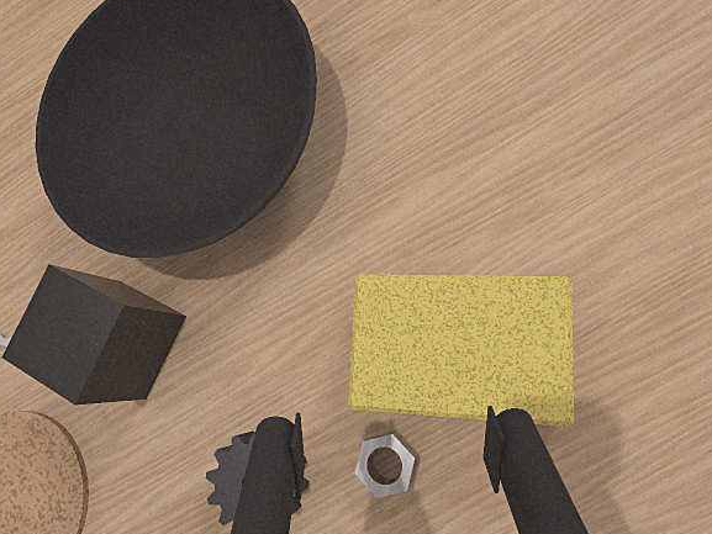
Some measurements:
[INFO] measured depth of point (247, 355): 28 centimetres.
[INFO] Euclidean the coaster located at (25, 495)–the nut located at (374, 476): 21 centimetres.
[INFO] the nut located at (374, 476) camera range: 24 centimetres.
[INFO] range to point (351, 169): 28 centimetres.
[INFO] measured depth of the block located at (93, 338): 24 centimetres.
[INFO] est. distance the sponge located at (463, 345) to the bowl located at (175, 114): 23 centimetres.
